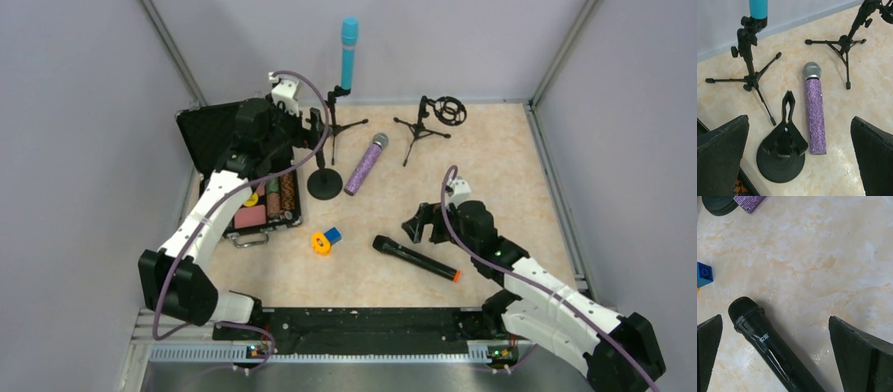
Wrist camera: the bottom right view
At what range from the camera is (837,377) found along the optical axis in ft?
0.74

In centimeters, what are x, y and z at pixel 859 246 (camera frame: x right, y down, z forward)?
(8.5, -6.3, 24.3)

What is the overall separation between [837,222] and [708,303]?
260 millimetres

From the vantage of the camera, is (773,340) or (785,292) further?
(785,292)

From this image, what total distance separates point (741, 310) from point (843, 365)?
0.16 meters

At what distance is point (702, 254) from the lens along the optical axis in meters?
0.34

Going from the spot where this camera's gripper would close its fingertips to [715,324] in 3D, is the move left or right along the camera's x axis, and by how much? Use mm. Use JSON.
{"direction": "left", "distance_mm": 42}

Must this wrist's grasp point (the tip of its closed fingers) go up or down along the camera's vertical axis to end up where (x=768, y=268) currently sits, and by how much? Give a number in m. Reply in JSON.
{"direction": "up", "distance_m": 0.062}

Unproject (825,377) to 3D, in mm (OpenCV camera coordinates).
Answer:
(39, 107, 229)

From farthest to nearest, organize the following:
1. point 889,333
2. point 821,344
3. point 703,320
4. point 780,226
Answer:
point 703,320 > point 780,226 > point 821,344 > point 889,333

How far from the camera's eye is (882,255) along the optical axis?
0.23 meters

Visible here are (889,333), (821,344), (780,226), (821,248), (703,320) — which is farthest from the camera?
(703,320)

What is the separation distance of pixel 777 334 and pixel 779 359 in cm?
3.4

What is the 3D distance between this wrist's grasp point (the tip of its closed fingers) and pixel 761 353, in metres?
0.10

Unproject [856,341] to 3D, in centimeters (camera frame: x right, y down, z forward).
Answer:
(3.3, 2.6, 10.0)

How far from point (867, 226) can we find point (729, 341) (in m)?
0.27

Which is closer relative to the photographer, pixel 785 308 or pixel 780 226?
pixel 785 308

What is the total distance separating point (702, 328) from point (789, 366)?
0.445 ft

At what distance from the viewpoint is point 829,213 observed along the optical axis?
0.26 meters

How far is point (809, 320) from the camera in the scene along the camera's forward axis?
0.25 meters

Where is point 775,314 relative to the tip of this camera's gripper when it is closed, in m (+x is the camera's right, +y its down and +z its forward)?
(-0.013, 0.010, 0.120)

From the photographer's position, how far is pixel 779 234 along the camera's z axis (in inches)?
11.34

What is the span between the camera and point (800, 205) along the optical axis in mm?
284

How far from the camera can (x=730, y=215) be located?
334mm

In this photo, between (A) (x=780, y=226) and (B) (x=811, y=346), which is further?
(A) (x=780, y=226)

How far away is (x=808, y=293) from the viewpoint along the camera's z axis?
25.5cm

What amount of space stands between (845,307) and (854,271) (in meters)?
0.05
